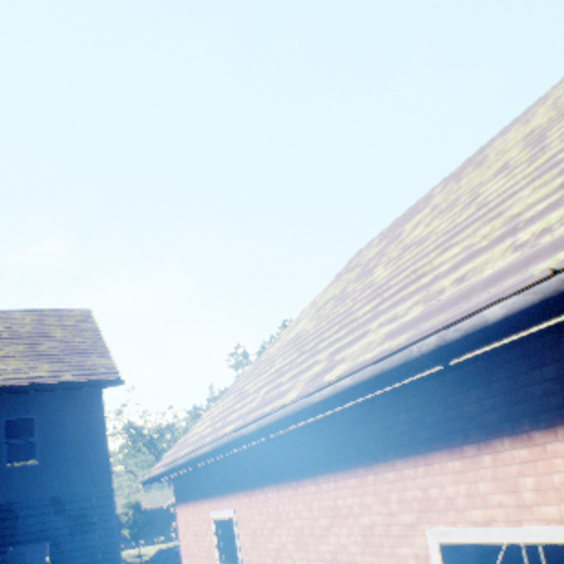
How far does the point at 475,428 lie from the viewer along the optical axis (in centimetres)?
355

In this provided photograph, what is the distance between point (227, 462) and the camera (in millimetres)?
7420

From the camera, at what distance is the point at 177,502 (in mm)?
9657

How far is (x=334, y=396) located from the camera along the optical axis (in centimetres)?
421

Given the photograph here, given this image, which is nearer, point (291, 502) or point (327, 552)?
point (327, 552)

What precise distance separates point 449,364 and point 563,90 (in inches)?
250

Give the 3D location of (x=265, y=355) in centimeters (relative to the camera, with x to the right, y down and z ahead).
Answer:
(-33, 149, 1134)

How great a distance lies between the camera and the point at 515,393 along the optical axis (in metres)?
3.30

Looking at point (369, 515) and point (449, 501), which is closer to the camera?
point (449, 501)

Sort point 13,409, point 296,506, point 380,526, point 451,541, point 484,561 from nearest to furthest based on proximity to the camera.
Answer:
point 451,541, point 380,526, point 296,506, point 484,561, point 13,409

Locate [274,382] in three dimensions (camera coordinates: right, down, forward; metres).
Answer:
(-0.09, 1.26, 7.04)

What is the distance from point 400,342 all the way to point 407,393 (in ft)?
1.60

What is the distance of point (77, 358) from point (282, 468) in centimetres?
1515

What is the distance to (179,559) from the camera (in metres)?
21.7

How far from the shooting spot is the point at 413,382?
394cm

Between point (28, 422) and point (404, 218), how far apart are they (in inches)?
821

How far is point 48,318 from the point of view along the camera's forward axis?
2265 cm

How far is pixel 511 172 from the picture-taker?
20.1ft

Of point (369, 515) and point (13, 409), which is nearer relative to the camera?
point (369, 515)

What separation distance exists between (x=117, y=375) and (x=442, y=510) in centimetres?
1621

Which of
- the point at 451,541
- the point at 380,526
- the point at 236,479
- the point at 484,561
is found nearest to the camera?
the point at 451,541

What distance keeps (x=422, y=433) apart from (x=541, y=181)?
211cm

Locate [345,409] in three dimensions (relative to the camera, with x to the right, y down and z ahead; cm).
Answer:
(52, 107, 472)
